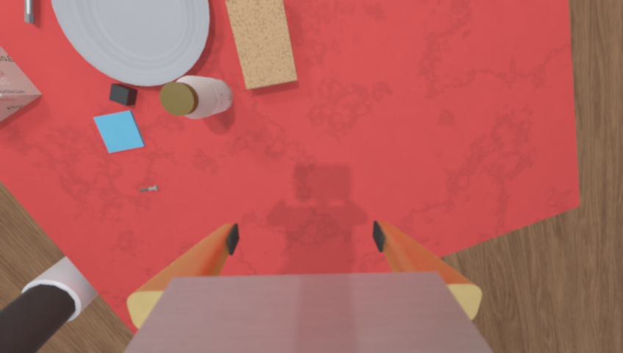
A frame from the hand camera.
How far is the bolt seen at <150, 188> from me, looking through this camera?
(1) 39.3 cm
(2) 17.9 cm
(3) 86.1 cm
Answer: 1
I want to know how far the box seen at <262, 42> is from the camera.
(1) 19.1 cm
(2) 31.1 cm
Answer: 2
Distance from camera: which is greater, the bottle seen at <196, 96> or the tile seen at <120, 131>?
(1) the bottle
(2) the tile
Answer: 2
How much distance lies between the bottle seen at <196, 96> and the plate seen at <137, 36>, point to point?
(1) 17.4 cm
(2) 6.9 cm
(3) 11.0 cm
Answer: 1
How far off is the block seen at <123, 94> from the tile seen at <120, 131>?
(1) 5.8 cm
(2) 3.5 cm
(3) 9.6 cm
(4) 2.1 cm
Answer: 1
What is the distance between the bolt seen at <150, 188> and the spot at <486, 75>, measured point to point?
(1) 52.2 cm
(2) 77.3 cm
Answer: 1
